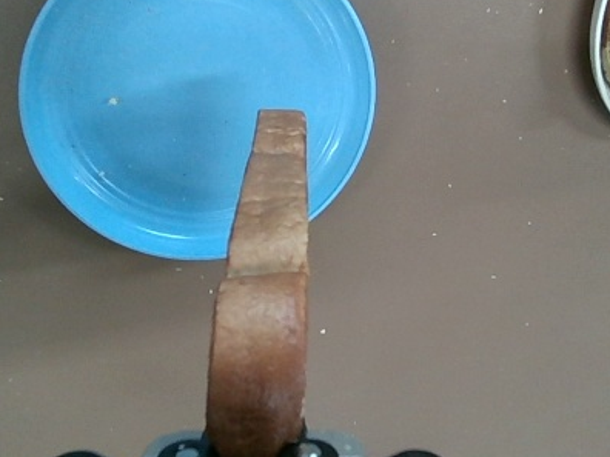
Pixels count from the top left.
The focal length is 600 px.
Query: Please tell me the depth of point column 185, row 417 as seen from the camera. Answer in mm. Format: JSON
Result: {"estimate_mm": 480}
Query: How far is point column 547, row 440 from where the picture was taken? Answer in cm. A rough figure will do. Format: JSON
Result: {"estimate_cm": 63}
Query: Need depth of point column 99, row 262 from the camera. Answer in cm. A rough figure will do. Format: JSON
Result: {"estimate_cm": 39}
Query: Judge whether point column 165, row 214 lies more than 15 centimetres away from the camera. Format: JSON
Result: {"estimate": true}
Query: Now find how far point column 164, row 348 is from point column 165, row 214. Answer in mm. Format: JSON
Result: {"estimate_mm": 117}
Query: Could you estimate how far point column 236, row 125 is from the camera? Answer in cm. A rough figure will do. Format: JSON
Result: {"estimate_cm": 36}
